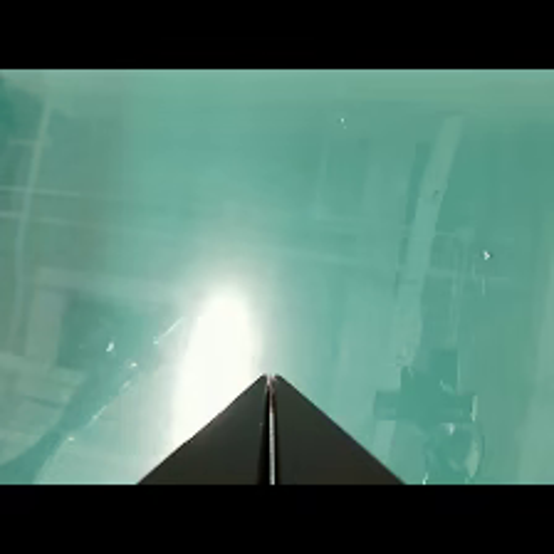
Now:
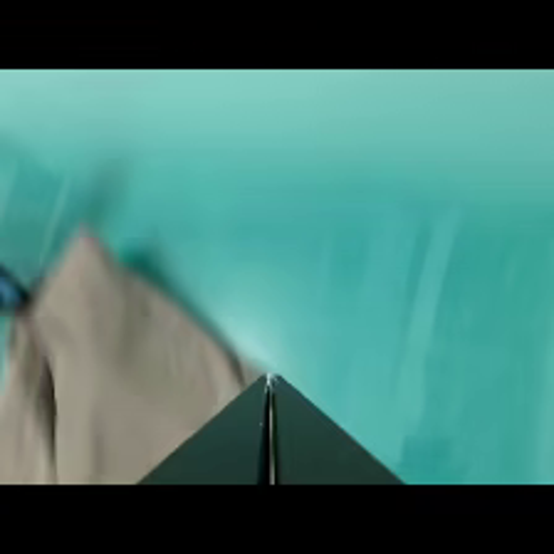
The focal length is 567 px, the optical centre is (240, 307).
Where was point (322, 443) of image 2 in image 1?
on the gripper
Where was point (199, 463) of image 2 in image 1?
on the gripper
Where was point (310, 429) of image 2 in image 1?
on the gripper
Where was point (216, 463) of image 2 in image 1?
on the gripper
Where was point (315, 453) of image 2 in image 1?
on the gripper
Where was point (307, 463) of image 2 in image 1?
on the gripper
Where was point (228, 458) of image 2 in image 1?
on the gripper
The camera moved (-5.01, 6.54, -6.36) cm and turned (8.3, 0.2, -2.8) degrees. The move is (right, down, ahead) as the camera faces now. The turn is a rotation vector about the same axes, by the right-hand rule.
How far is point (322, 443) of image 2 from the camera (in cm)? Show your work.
In image 1: it moves with the camera, so can't triangulate
Depth by eye ~ 12.3 cm
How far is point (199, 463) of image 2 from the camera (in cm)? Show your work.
In image 1: it moves with the camera, so can't triangulate
Depth by eye ~ 11.1 cm
